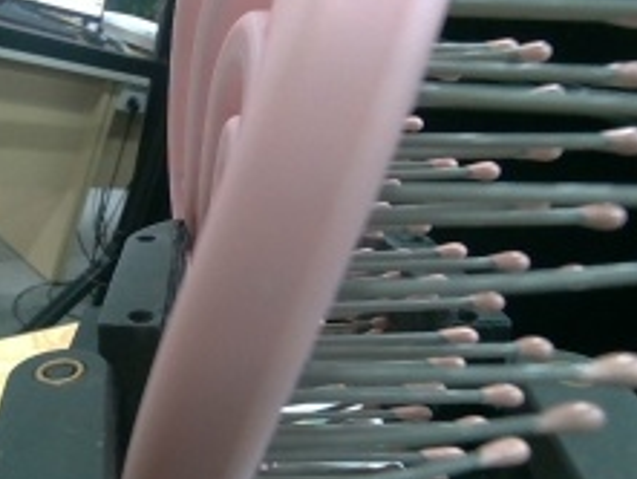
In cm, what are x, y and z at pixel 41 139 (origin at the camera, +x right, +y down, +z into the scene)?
(-77.0, -28.1, 165.2)

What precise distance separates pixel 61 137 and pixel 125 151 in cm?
20.9

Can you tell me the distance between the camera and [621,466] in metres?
0.07

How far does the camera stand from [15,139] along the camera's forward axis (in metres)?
1.58

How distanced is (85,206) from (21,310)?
0.37 m

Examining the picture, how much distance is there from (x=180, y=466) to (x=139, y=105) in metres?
1.88

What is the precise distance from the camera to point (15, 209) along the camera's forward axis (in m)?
1.91

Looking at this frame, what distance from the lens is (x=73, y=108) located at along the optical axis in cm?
168.9

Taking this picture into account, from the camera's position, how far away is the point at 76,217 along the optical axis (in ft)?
6.04

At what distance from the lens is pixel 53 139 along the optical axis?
5.521 feet

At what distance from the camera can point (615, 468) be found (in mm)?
65

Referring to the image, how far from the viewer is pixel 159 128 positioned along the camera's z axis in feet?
4.81

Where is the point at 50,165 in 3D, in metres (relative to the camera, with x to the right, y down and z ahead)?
(-0.775, -0.216, 1.718)

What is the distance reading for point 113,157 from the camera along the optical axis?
184.1cm

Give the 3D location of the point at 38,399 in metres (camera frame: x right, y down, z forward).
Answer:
(-0.031, 0.018, 0.065)
